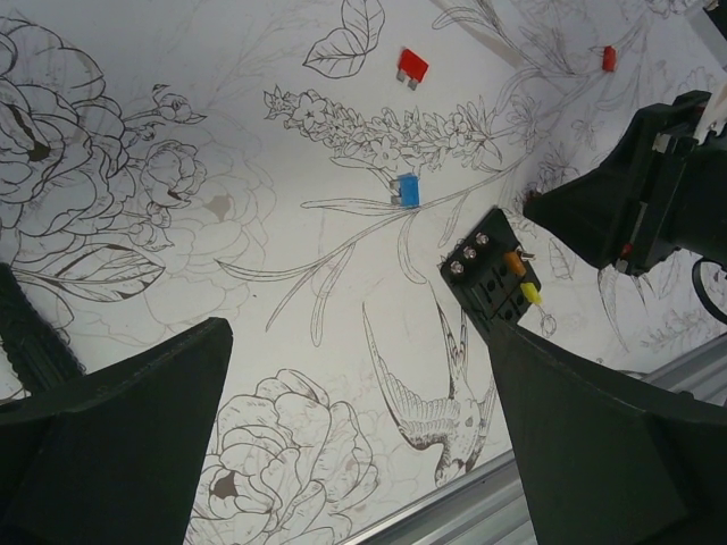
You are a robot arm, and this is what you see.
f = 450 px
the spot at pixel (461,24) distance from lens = 0.294 m
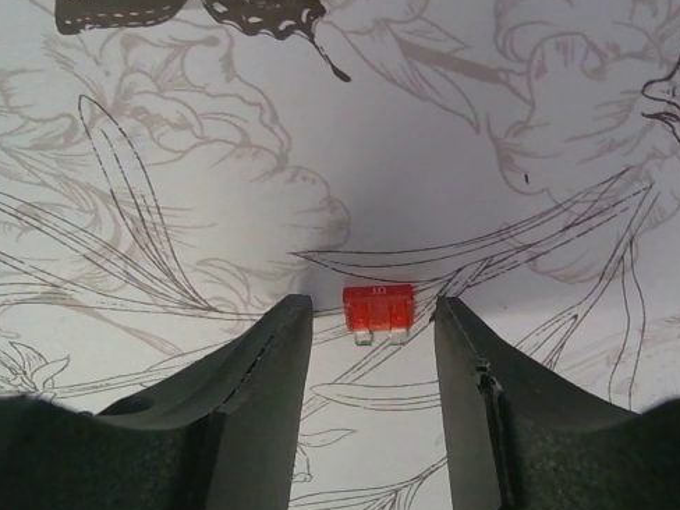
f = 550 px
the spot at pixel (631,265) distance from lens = 0.142 m
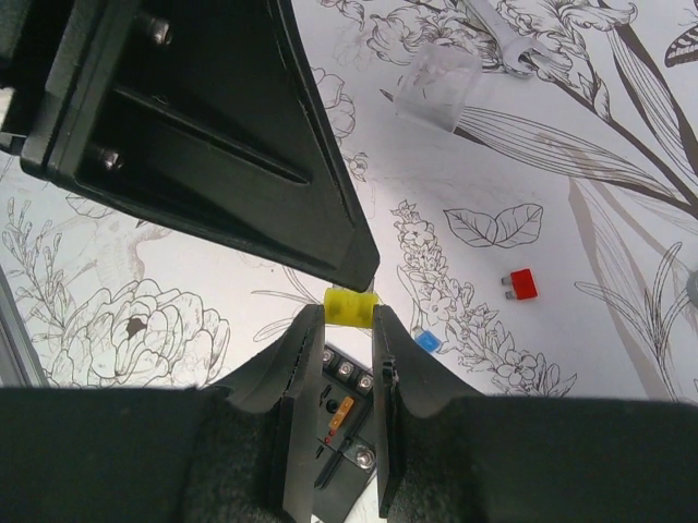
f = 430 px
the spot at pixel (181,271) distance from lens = 0.317 m
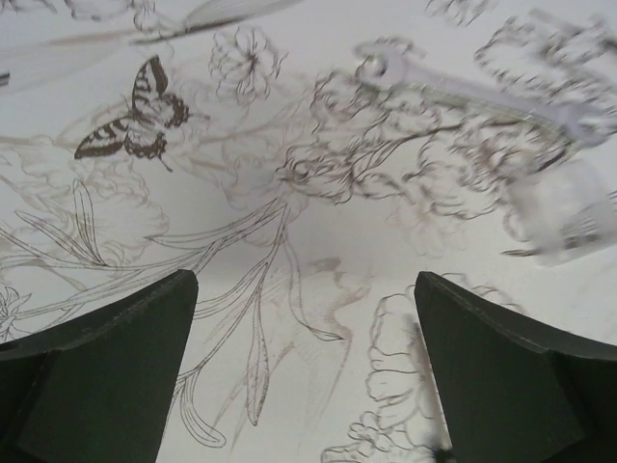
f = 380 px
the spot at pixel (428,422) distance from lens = 0.224 m
